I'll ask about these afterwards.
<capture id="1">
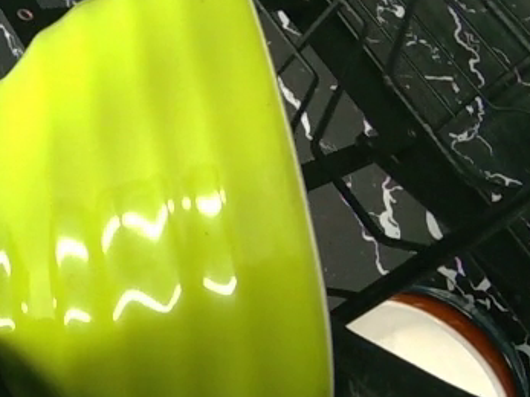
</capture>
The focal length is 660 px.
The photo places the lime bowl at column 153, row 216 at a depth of 3.6 inches.
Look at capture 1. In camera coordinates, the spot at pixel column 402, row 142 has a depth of 13.7 inches.
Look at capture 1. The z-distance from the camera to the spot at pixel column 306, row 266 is 3.5 inches.
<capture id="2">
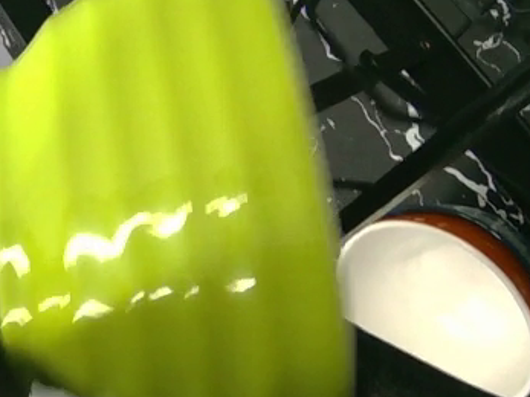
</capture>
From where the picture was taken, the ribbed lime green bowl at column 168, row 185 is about 3.6 inches away.
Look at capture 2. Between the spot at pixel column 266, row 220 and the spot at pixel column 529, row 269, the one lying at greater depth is the spot at pixel column 529, row 269.
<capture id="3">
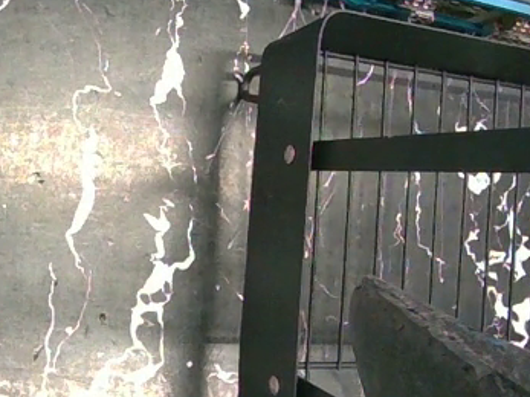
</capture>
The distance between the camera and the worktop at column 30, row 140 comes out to 11.2 inches.
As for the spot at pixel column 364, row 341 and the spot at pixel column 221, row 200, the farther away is the spot at pixel column 221, row 200.
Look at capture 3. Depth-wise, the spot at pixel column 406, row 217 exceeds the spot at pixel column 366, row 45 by 2.5 inches.
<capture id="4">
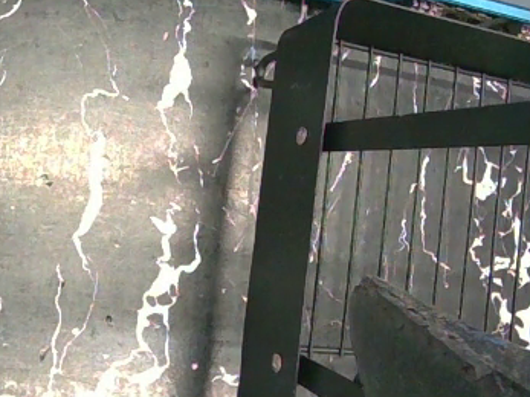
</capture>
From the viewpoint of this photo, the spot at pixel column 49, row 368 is 11.3 inches away.
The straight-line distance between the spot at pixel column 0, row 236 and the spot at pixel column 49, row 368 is 2.5 inches.
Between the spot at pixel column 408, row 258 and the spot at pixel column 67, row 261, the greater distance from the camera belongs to the spot at pixel column 408, row 258.
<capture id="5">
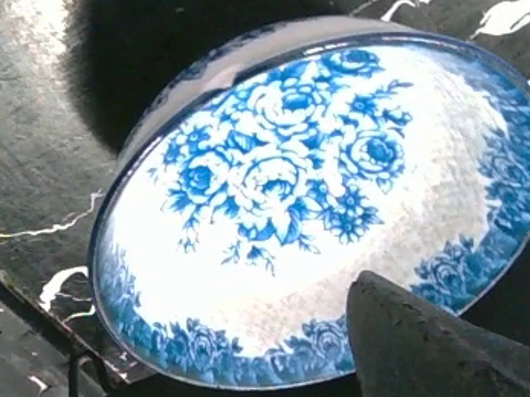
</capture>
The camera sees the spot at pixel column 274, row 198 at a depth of 8.5 inches.
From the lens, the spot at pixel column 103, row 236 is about 6.3 inches away.
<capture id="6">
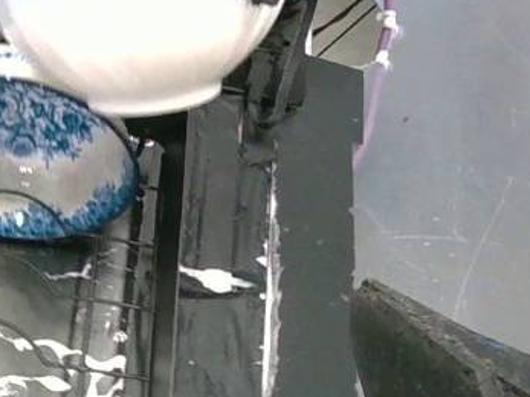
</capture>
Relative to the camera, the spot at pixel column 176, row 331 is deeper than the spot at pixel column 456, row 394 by 9.8 inches.
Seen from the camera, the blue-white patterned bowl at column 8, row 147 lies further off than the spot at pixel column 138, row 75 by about 4.9 inches.
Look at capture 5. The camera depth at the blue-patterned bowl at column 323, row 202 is 8.7 inches.
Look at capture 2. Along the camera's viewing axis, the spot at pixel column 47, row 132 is 4.0 inches out.
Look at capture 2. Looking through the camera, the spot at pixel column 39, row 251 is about 3.8 inches away.
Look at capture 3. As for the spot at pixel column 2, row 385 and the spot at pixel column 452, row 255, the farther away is the spot at pixel column 452, row 255.
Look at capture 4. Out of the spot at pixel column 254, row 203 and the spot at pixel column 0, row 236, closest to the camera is the spot at pixel column 0, row 236.
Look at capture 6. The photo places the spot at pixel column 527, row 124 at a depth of 20.8 inches.
